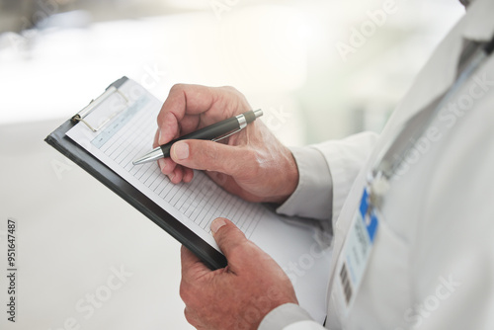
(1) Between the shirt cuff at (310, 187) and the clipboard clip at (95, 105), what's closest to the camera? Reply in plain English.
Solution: Should be the clipboard clip.
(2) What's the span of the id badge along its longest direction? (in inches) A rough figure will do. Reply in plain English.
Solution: About 4in.
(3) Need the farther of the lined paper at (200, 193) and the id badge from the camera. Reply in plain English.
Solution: I'd go with the lined paper.
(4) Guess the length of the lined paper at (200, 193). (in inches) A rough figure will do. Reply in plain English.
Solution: About 12in.
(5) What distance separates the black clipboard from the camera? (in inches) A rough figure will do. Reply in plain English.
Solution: Depth: 21in.
